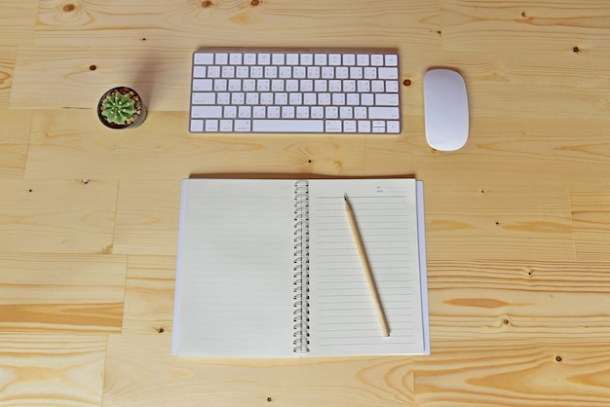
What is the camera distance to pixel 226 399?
703mm

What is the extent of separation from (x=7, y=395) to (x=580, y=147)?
38.1 inches

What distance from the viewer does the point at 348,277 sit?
74 cm

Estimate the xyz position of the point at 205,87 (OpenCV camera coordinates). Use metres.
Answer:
(-0.17, -0.19, 0.80)

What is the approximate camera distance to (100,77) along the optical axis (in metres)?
0.81

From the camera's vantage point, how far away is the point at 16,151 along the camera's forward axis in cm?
78

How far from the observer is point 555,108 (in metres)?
0.80

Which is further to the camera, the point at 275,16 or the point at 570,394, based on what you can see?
the point at 275,16

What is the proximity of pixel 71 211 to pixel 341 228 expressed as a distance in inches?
16.9

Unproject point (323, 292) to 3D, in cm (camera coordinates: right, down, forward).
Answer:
(3, 14, 73)

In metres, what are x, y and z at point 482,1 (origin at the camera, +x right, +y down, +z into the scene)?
(0.32, -0.36, 0.85)

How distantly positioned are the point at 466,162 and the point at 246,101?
0.37 metres

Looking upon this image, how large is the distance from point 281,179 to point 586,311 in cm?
51

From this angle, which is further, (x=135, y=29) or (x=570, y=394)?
(x=135, y=29)

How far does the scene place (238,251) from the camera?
0.74 metres

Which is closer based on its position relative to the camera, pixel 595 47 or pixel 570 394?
pixel 570 394

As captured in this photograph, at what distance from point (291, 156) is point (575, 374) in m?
0.54

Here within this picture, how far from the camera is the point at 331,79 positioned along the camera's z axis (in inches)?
31.8

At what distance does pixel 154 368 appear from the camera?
2.33 ft

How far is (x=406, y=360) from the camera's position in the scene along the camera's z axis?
2.35 feet

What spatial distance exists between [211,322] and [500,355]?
0.44m
